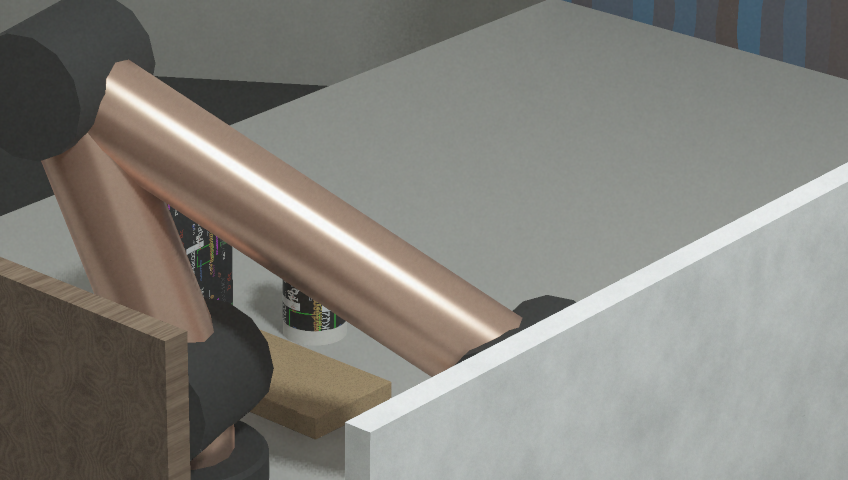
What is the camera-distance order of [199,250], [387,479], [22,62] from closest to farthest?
[387,479], [22,62], [199,250]

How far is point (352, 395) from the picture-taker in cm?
269.7

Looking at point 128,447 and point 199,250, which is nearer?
point 128,447

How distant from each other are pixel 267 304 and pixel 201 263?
4.99 inches

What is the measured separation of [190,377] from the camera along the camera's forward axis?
2.472 metres

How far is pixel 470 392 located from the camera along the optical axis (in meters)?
1.854

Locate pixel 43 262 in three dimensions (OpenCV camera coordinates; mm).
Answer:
(-382, 23, 3008)

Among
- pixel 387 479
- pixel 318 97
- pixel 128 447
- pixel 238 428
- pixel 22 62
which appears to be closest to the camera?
pixel 387 479

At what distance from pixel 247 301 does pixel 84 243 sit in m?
0.457

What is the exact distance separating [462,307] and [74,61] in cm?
37.5

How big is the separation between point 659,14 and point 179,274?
4.274 feet

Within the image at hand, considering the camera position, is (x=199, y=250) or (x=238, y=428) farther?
(x=199, y=250)

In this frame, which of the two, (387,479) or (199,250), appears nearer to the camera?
(387,479)

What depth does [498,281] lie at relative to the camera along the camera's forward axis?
297.9cm

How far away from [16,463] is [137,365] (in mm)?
164

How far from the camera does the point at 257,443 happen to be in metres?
2.580

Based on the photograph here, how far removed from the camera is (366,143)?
10.866 ft

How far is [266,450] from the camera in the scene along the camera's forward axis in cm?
257.2

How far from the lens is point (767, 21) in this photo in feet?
11.692

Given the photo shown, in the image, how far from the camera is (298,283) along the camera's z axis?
8.113ft

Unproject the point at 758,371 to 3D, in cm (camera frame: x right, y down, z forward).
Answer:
(23.8, 9.3, 212.5)

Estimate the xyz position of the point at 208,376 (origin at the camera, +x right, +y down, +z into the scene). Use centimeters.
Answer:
(-17.9, 11.4, 248.9)

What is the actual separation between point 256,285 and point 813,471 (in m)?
0.873
